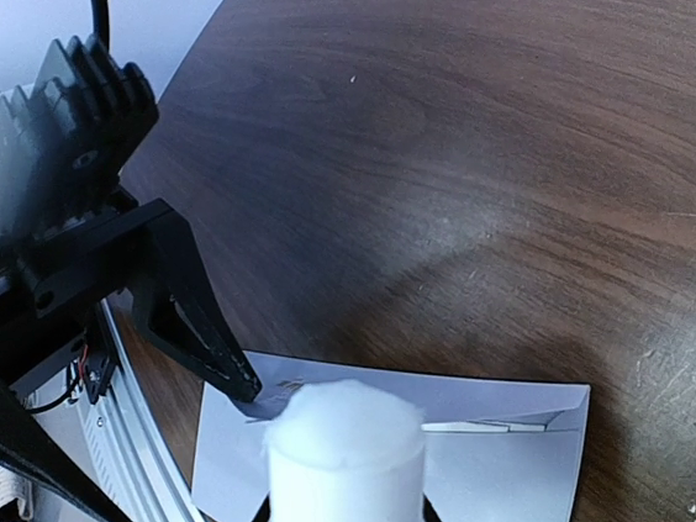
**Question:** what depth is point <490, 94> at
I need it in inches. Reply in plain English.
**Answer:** The distance between the lens and point <490, 94> is 7.3 inches.

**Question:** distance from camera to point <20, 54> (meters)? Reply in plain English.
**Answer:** The camera sees point <20, 54> at a depth of 0.386 meters.

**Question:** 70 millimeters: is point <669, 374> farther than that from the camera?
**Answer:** yes

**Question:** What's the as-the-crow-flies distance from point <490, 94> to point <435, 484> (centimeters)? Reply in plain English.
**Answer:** Point <490, 94> and point <435, 484> sit about 17.8 centimeters from each other.

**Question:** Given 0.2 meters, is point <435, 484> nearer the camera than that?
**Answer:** yes

